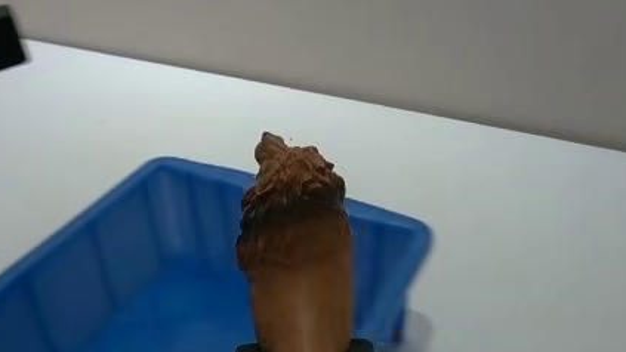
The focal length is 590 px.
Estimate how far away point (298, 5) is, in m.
0.547
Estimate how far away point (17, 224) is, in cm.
43.2
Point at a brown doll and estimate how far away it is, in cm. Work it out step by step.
Position in the image: (293, 258)
Opposite edges: (252, 305), (354, 305)
Apparent span = 354 - 252 = 102 px
Physical span ~ 2.8 cm
Depth = focal length * physical span / apparent span = 590 * 2.8 / 102 = 16.2 cm
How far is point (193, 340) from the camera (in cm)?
33.1
